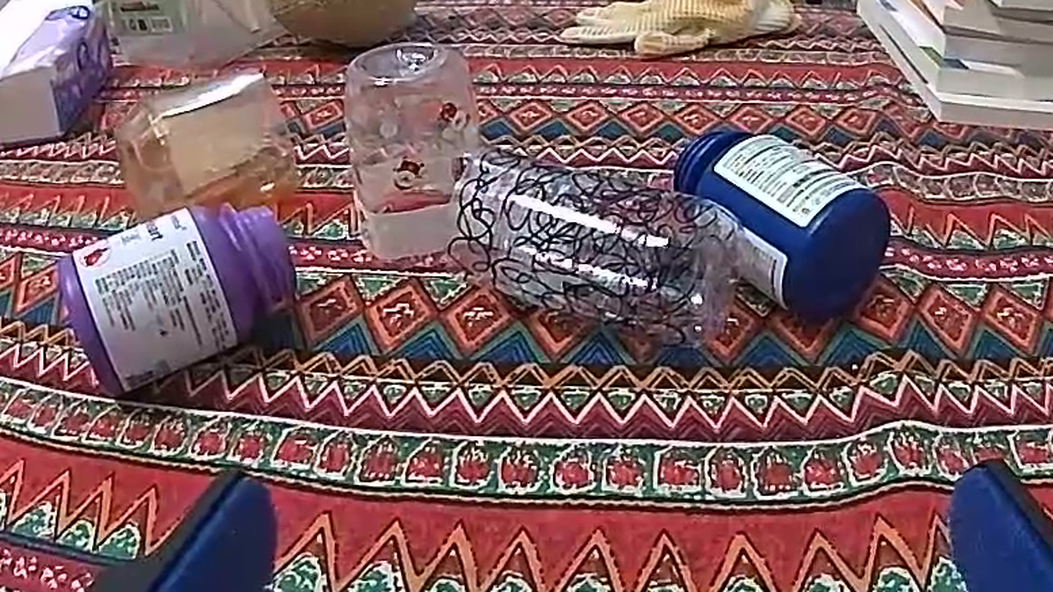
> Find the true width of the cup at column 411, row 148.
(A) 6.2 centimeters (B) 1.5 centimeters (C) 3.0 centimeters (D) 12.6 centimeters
A
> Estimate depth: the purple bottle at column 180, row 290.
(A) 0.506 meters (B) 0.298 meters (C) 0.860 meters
B
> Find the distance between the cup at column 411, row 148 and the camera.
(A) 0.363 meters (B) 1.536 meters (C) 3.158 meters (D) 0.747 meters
A
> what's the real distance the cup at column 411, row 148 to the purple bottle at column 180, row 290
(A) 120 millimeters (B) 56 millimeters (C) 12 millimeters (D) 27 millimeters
A
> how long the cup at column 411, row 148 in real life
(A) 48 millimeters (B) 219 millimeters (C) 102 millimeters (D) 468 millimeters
C
